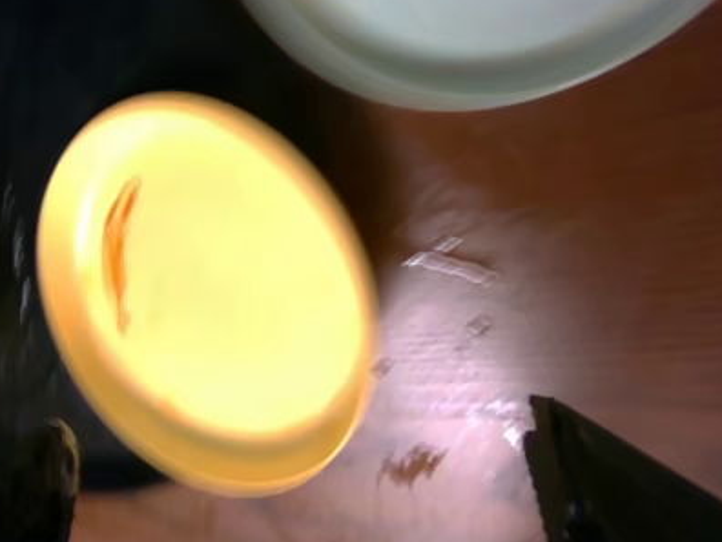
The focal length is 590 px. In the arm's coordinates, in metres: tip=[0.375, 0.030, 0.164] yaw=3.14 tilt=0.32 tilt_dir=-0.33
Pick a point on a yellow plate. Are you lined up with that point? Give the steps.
Yellow plate: at (208, 296)
Going straight down, the gripper lands at: (413, 197)
Offset right in the picture ≈ -0.098 m
Offset up in the picture ≈ -0.059 m
Picture right, in the arm's axes = (cos(yaw), sin(yaw)) = (cos(3.14), sin(3.14)) = (-1.000, 0.002)
Picture up, in the arm's axes = (-sin(yaw), cos(yaw)) = (-0.002, -1.000)
Move = offset right · picture right + offset up · picture up = -0.098 · (-1.000, 0.002) + (-0.059) · (-0.002, -1.000) = (0.098, 0.059) m
Goal = tip + move = (0.375, 0.030) + (0.098, 0.059) = (0.473, 0.089) m
Length of the move = √(0.098² + 0.059²) = 0.114 m
Lined up (within 0.02 m)? 0.114 ≥ 0.02, so no
